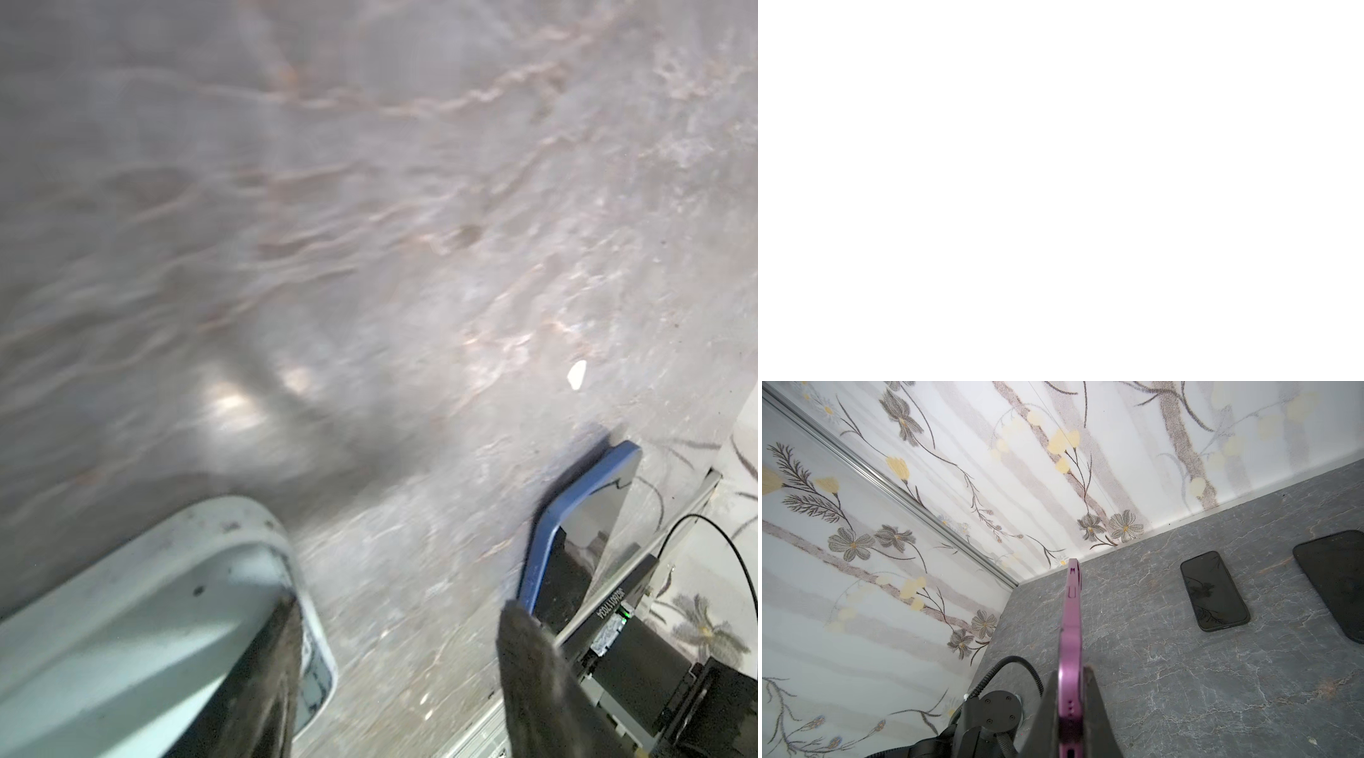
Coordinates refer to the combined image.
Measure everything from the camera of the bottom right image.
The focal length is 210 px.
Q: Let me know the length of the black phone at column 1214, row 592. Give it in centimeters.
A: close to 14.5 centimeters
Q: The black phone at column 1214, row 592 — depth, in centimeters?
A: Somewhere near 38.2 centimeters.
